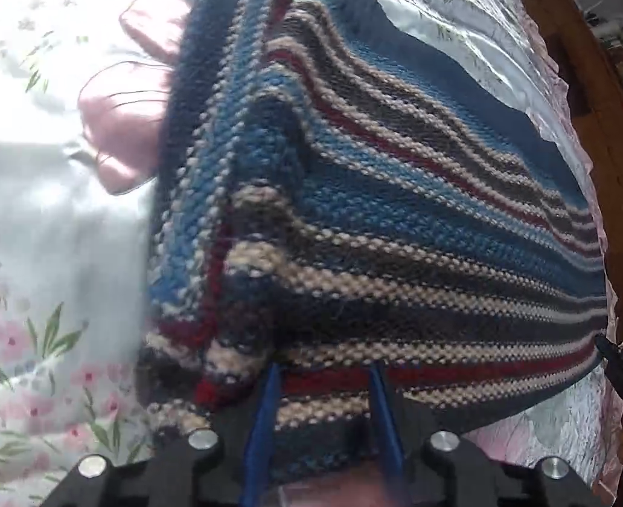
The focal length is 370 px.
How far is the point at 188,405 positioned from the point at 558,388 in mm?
260

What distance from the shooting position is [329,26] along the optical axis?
16.3 cm

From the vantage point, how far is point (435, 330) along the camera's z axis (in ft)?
0.487

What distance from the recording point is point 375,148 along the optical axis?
0.161 m

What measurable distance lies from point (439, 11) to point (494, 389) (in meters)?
0.362

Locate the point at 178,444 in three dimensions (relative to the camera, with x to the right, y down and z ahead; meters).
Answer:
(-0.031, 0.042, 0.072)

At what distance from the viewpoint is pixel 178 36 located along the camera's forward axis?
137 mm

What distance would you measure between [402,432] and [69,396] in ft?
0.282

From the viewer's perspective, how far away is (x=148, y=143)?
0.117 m

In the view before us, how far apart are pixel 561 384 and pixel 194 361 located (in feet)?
0.872

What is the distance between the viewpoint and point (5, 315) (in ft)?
0.232

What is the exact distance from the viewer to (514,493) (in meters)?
0.059

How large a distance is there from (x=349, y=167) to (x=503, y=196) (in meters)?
0.131

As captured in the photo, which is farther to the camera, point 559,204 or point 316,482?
point 559,204

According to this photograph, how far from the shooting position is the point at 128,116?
113mm

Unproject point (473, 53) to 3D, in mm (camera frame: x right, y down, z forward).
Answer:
(166, -213, 321)

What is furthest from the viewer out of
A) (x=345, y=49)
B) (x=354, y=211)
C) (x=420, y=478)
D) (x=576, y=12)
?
(x=576, y=12)

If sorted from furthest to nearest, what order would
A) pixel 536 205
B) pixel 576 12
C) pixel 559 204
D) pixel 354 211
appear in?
1. pixel 576 12
2. pixel 559 204
3. pixel 536 205
4. pixel 354 211

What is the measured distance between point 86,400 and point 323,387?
7.3 cm

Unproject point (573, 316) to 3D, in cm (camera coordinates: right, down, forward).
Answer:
(22.7, 5.1, 26.0)

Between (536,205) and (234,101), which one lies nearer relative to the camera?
(234,101)

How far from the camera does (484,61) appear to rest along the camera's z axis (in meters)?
0.334
